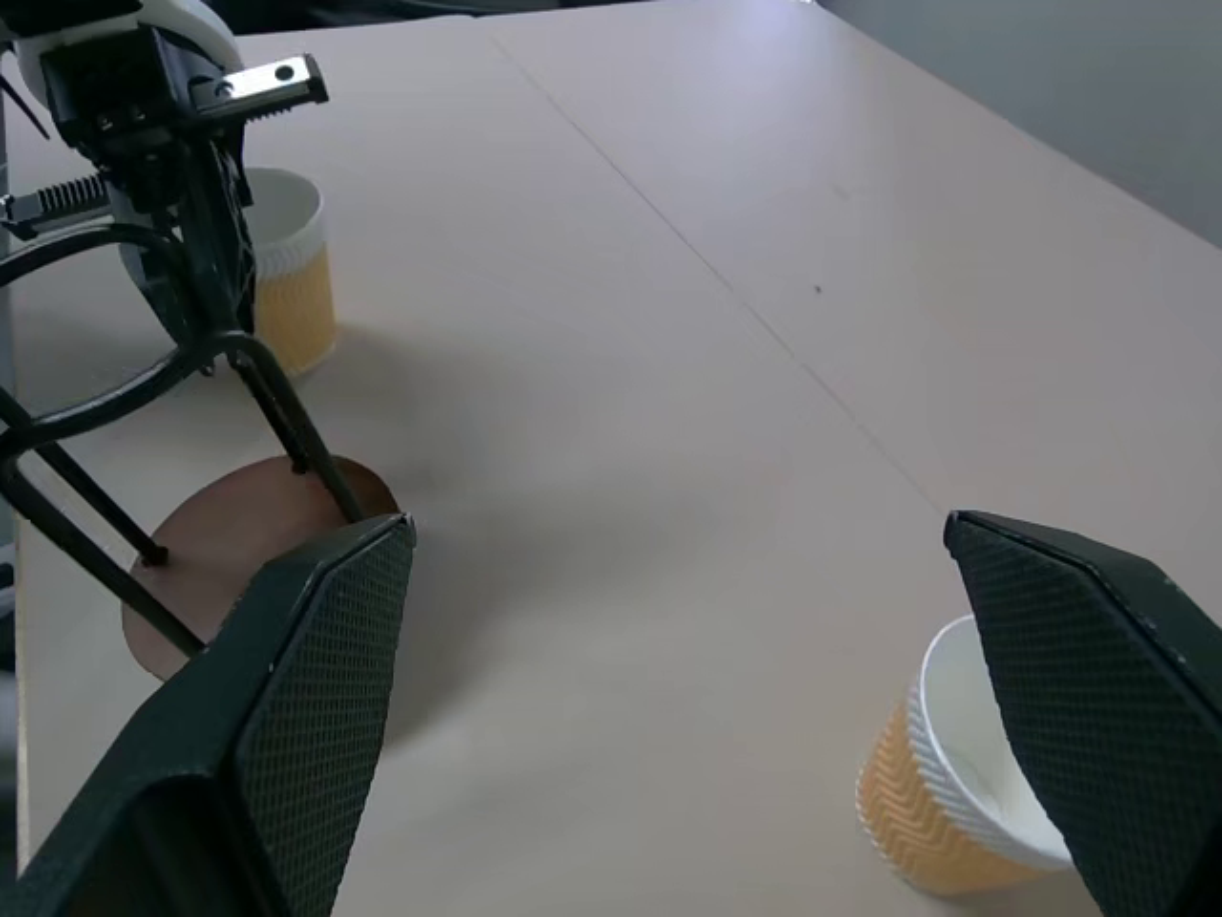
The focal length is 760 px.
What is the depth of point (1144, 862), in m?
0.066
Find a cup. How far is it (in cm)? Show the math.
Position in the image: (294, 310)
Edge pixels: (284, 170), (298, 374)
Apparent span = √((298 − 284)² + (374 − 170)²) = 204 px
Physical span ≈ 10.0 cm
Depth = focal length × physical span / apparent span = 760 × 10.0 / 204 = 37.3 cm
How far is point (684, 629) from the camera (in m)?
0.318
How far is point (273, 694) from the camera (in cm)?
6.3
